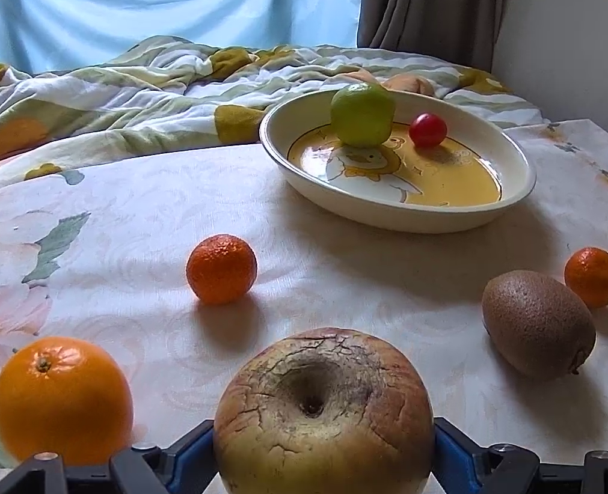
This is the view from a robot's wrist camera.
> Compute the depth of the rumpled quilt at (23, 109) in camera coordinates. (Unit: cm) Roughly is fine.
It's about 71 cm away.
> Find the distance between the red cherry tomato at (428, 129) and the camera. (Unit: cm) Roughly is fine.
Estimated at 35 cm.
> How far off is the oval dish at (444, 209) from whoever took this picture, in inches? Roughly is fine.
I'd estimate 9 in.
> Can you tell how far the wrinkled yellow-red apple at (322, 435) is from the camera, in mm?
107 mm, roughly.
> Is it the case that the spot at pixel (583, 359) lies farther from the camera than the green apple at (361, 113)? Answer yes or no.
no
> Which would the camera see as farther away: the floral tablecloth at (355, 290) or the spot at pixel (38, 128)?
That's the spot at pixel (38, 128).
